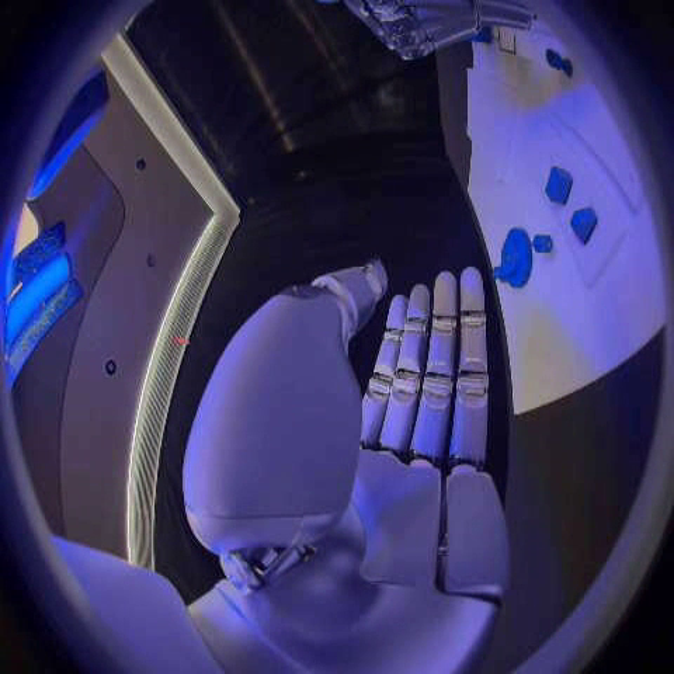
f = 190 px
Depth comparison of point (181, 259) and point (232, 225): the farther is point (232, 225).
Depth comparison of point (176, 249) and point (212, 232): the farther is point (212, 232).
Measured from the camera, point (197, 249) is 4.2 ft away.
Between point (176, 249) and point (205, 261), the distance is 0.9 ft.
